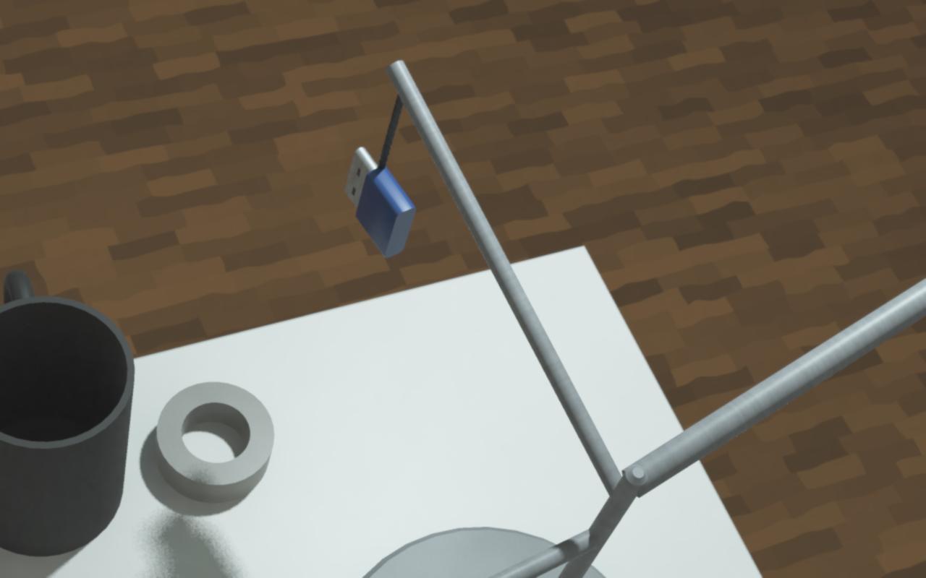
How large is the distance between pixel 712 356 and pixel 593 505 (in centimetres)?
115.8

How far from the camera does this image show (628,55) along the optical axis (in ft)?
7.211

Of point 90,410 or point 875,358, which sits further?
point 875,358

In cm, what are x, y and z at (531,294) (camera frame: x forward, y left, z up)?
(88.5, -3.6, -0.3)

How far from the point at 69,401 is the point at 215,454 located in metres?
0.074

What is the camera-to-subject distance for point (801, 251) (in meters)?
2.076

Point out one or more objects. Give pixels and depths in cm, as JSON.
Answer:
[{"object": "mug", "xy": [60, 400], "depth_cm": 76.9}]

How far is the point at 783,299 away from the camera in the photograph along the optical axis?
202.7 cm

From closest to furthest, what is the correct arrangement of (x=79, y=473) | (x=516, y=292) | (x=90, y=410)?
(x=516, y=292) < (x=79, y=473) < (x=90, y=410)

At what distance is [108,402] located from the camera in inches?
29.40

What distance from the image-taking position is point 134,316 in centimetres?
182.2

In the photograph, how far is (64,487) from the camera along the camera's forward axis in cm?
69.6

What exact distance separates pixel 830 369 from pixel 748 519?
4.218ft

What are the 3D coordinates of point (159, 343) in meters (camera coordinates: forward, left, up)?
(1.811, 0.329, -0.059)

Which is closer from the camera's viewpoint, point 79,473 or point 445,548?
point 79,473

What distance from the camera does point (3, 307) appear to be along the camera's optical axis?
0.695m

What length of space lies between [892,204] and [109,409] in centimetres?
157.9

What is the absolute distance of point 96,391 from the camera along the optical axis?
2.460ft
